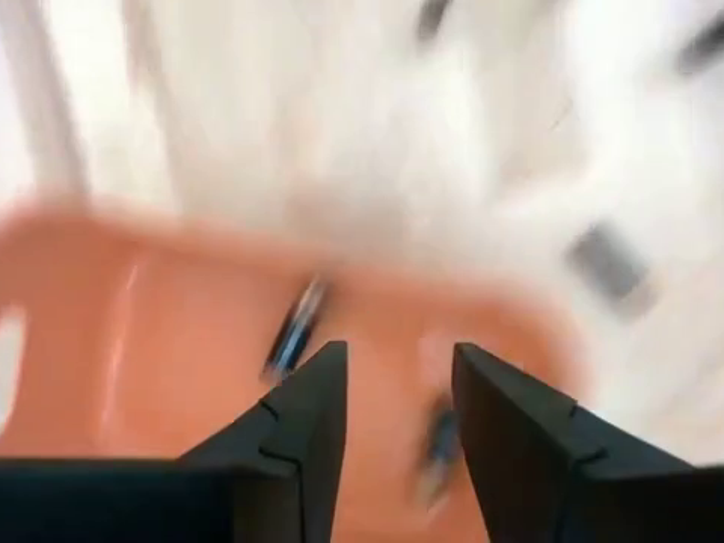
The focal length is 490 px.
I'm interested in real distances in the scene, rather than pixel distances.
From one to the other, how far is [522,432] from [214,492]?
5.2 cm

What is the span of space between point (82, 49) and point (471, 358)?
23.7 centimetres

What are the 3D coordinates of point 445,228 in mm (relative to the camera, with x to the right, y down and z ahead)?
(38, -20, 224)

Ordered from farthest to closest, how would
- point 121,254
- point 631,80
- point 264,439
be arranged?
point 121,254 → point 631,80 → point 264,439

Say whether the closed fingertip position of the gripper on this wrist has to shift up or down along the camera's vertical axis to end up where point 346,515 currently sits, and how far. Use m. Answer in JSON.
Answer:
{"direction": "down", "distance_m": 0.099}

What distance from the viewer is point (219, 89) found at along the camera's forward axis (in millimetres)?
226

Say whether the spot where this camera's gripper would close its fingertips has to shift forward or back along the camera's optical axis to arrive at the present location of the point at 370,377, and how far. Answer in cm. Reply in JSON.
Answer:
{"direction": "forward", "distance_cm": 12.2}

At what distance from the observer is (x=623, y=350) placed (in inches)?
8.78

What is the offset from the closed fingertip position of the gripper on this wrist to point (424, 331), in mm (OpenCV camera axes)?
(20, 9, 119)

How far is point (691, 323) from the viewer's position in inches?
8.67

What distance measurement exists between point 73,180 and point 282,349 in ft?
0.428

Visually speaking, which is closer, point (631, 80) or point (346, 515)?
point (631, 80)

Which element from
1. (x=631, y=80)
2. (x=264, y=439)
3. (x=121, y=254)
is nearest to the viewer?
(x=264, y=439)

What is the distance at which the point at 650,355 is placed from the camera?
22.2 centimetres

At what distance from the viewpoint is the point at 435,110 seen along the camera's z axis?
0.724 feet

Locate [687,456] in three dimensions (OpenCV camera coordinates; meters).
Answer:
(0.149, 0.085, 0.225)

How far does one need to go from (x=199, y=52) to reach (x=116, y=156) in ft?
0.207

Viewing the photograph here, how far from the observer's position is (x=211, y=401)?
0.237 m

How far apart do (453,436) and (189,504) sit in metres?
0.211

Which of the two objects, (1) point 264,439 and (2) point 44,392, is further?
(2) point 44,392

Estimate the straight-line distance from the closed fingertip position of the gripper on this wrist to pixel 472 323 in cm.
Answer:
12.5

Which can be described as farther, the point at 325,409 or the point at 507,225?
the point at 507,225

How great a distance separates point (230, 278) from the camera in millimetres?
233

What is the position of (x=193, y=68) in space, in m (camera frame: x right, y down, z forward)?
(-0.078, -0.094, 0.226)

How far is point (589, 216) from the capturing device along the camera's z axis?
0.721ft

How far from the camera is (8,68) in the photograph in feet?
0.762

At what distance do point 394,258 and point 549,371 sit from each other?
8.8cm
